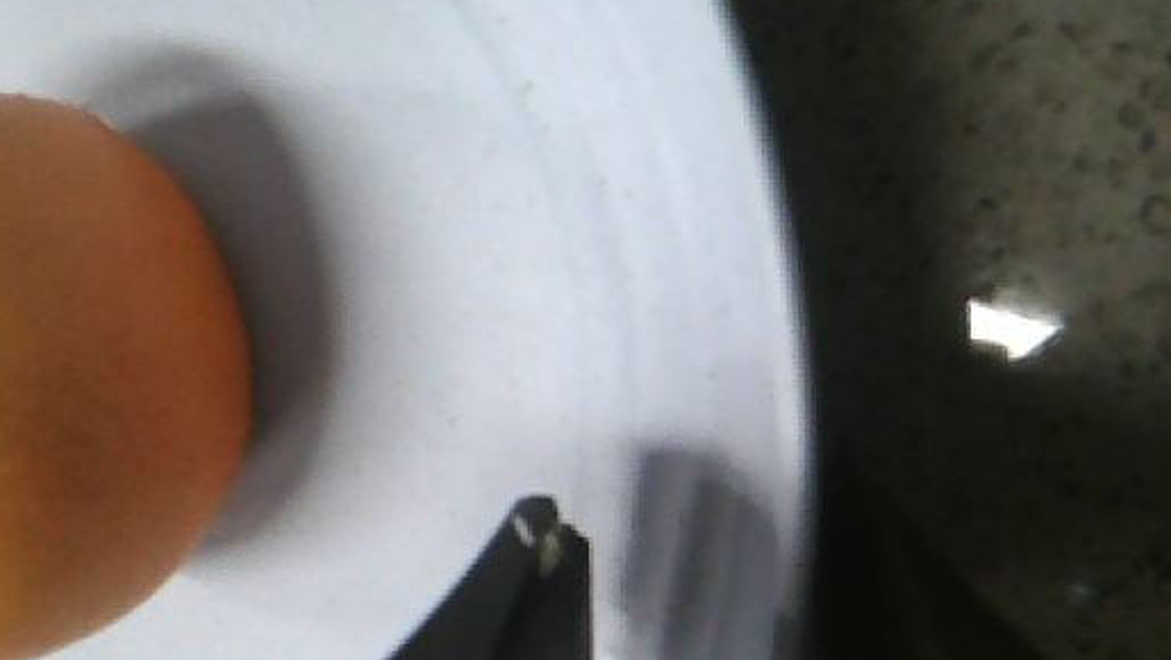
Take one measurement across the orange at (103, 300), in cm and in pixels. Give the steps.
Physical span ≈ 6.2 cm
Edges: (103, 124), (103, 624)
Apparent span = 624 - 124 = 500 px
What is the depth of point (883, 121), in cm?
12.1
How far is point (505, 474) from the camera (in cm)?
14.2
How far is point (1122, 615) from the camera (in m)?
0.116
